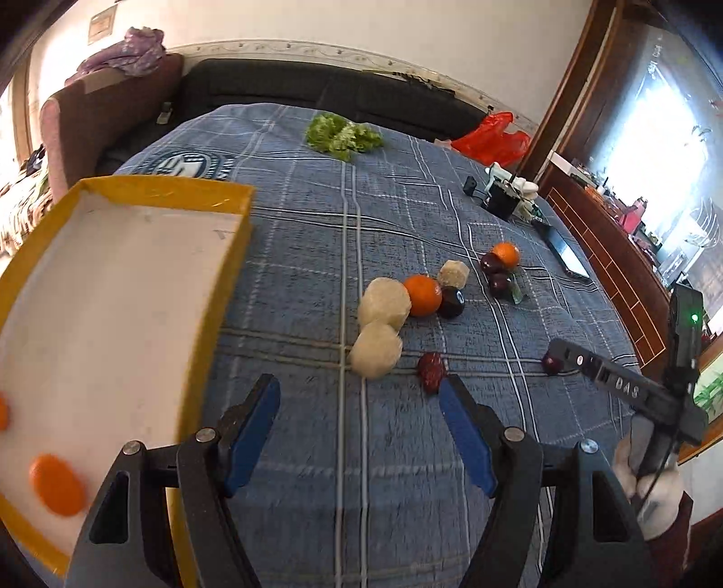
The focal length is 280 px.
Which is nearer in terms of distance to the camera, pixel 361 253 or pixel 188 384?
pixel 188 384

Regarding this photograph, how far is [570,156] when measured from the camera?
3.190 feet

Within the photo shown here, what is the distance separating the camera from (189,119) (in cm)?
102.5

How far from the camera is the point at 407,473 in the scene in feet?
0.48

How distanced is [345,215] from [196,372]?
0.733 feet

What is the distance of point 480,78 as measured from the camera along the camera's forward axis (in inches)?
45.21

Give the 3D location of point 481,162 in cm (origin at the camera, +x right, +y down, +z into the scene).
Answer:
(55.8, -65.4, 107.3)

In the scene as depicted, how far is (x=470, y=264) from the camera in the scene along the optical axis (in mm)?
306

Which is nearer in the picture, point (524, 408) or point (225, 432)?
point (225, 432)

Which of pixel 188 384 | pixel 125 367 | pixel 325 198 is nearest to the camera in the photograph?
pixel 188 384

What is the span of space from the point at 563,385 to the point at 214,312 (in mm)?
321

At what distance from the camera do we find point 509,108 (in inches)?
49.53

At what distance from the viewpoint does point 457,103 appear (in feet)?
3.84

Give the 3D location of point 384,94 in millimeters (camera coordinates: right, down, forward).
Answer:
(122, -1074, 1127)

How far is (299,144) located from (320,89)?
1078 millimetres

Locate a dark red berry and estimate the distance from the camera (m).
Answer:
(431, 370), 0.185 m

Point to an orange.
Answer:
[56, 484]

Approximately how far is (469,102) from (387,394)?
1786 millimetres

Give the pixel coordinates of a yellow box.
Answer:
[226, 253]

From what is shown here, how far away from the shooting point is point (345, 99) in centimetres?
112.2
